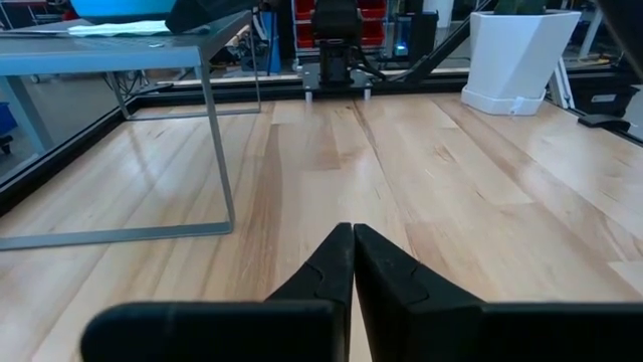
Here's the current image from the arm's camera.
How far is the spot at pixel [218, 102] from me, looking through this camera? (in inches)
23.1 inches.
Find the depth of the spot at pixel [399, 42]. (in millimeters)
3541 millimeters.
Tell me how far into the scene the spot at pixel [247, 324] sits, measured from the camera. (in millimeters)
34 millimeters.
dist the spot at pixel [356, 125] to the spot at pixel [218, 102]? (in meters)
0.267 meters.
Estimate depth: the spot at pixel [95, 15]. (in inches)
12.3 inches.
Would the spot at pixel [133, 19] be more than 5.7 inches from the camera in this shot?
Yes.
